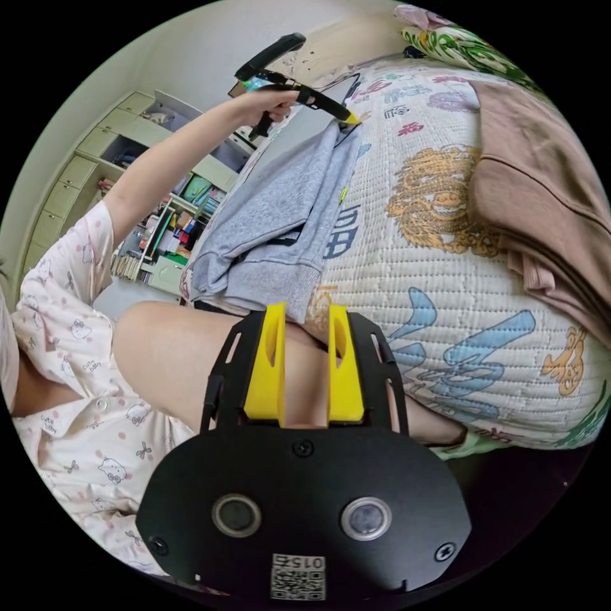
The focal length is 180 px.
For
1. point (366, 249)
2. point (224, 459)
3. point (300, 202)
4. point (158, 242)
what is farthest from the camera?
point (158, 242)

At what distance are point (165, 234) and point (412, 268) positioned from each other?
4833 millimetres

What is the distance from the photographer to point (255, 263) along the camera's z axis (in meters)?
0.436

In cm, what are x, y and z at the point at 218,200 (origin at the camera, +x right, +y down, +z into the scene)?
(-206.3, -276.1, 365.5)

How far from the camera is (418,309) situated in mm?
221

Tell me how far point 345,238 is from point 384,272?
120mm

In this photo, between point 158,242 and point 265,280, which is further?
point 158,242

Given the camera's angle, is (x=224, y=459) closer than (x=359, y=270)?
Yes

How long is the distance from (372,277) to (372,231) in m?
0.093

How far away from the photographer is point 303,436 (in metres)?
0.049

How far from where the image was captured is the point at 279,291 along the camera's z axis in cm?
38.5

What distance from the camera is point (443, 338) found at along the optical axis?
0.195 metres

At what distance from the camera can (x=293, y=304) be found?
14.11 inches

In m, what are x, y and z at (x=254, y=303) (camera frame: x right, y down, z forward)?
(-0.123, -0.025, 0.450)

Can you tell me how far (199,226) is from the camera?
339.7 cm

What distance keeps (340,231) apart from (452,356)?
29.8cm

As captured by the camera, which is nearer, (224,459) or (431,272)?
(224,459)

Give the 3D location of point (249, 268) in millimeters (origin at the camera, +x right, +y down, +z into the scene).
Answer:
(-137, -117, 446)

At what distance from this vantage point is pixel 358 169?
1.173 feet

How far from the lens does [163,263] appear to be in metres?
3.112

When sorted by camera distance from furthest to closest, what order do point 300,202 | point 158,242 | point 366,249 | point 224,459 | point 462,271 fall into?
1. point 158,242
2. point 300,202
3. point 366,249
4. point 462,271
5. point 224,459

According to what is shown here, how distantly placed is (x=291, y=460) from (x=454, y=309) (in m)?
0.252

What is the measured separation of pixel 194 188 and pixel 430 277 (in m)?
4.871
